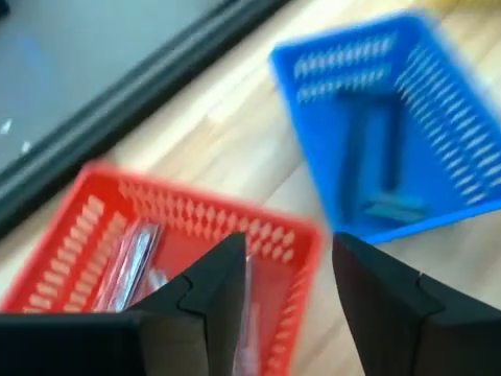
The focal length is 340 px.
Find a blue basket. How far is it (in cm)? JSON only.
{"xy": [470, 173], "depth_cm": 21.9}
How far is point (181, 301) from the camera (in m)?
0.064
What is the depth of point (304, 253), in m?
0.197
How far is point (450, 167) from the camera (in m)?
0.235
